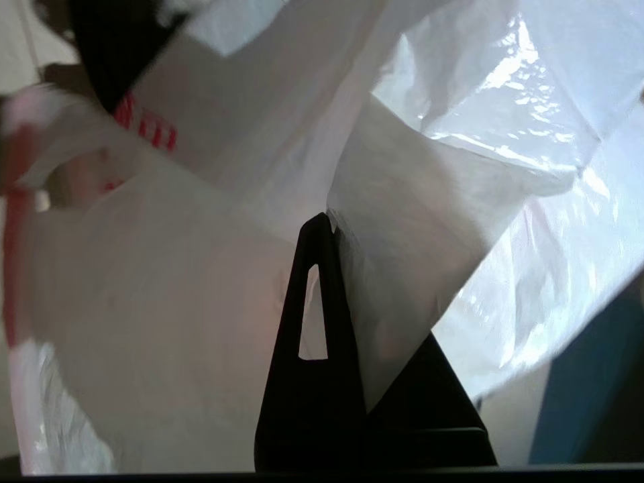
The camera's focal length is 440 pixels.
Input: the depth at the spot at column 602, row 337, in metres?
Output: ~0.984 m
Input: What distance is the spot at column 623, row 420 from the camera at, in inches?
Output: ~43.8 in
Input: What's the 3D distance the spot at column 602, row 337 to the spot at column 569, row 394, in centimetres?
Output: ~14.6 cm
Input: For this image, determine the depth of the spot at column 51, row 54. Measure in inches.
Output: ~18.8 in
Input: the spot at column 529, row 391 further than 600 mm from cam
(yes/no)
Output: Yes
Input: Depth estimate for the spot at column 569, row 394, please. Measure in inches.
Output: ~39.9 in
